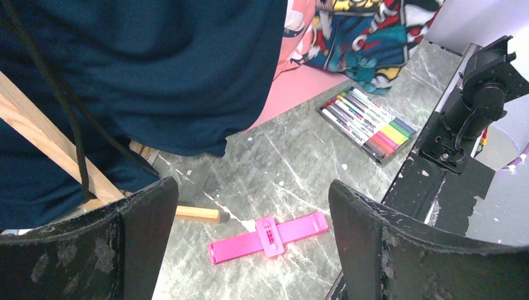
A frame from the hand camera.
The gripper needs to line up with the marker pack near <368, 122>; what side-to-side move does that take?
A: 19 cm to the left
B: 19 cm to the right
B: 19 cm to the right
In this picture, the pink clip near <268, 236> is left of the gripper or right?
A: left
B: right
B: right
How much reach is still needed along the approach axis to get level with the marker pack near <368, 122>?
A: 16 cm
B: 25 cm
B: 25 cm
